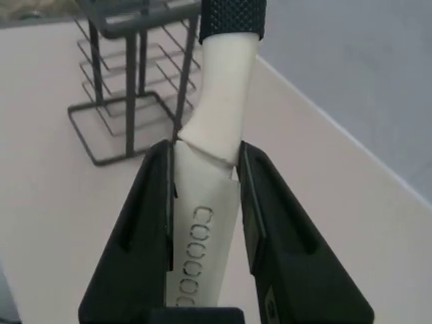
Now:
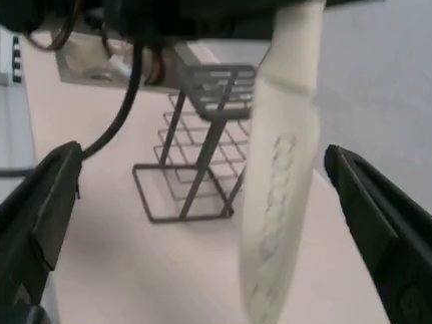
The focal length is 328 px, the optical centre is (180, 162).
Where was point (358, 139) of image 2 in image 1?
[310, 28]
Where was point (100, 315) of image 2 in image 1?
[54, 271]
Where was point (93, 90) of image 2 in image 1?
[10, 33]
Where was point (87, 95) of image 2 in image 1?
[4, 40]
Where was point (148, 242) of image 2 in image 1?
[97, 186]
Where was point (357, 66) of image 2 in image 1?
out of view
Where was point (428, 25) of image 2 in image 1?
out of view
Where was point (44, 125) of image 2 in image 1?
out of view
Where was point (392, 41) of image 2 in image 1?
out of view
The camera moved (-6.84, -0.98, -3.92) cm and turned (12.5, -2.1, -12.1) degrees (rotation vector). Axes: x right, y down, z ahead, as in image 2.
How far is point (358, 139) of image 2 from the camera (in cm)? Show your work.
Match in image 1: (310, 28)
Lens distortion: small
With the camera's turn undone = (310, 28) rotated by (-12.5, 2.1, 12.1) degrees = (334, 133)
Disparity in x = 334 − 358 = -24 px
Pixels from centre = 334 − 180 = 154 px
Depth = (focal length × move right − pixels from centre × move ahead) / disparity = (328 × (-6.84) − 154 × (-3.92)) / (-24) = (-2243.52 − (-603.68)) / (-24) = -1639.84 / (-24) = 68.3 cm
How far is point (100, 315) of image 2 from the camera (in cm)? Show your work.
Match in image 1: (54, 271)
Lens distortion: small
With the camera's turn undone = (54, 271) rotated by (-12.5, 2.1, 12.1) degrees = (27, 324)
Disparity in x = 27 − 100 = -73 px
Pixels from centre = 27 − 180 = -153 px
Depth = (focal length × move right − pixels from centre × move ahead) / disparity = (328 × (-6.84) − (-153) × (-3.92)) / (-73) = (-2243.52 − 599.76) / (-73) = -2843.28 / (-73) = 38.9 cm
